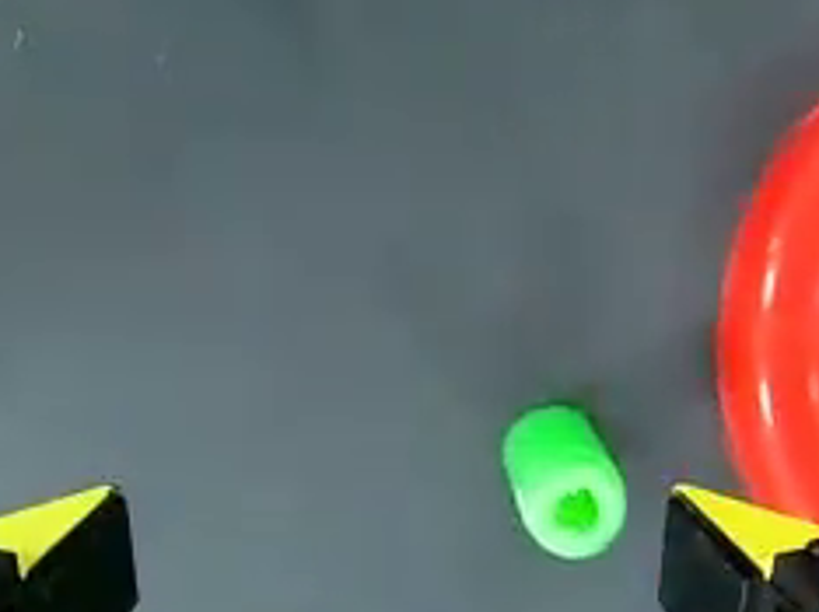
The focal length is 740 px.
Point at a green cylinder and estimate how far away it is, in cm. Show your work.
Pixel: (568, 480)
Opposite edges: (513, 495), (619, 469)
Apparent size = sqrt((619 - 513)^2 + (495 - 469)^2) = 109 px
True size ≈ 2.4 cm
Depth = focal length * true size / apparent size = 740 * 2.4 / 109 = 16.3 cm
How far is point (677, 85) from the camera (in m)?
0.205
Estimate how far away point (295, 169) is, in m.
0.214
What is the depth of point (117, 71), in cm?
22.2
